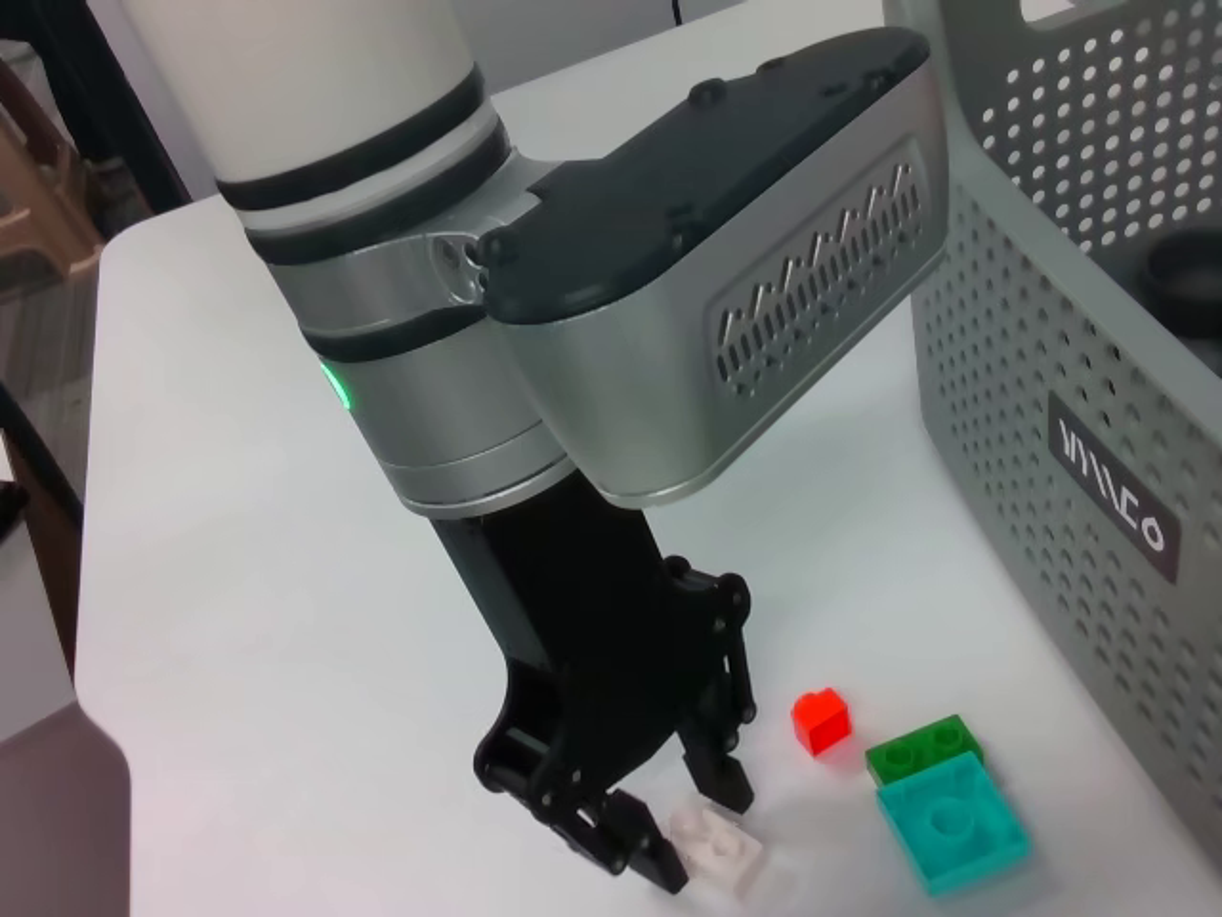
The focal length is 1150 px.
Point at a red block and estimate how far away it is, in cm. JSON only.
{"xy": [821, 715], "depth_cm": 36.4}
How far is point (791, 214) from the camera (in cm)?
20.2
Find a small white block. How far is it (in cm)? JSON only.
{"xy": [715, 849], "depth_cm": 35.7}
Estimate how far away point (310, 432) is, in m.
0.562
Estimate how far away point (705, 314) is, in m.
0.192
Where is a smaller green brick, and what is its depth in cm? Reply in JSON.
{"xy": [913, 753], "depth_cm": 35.3}
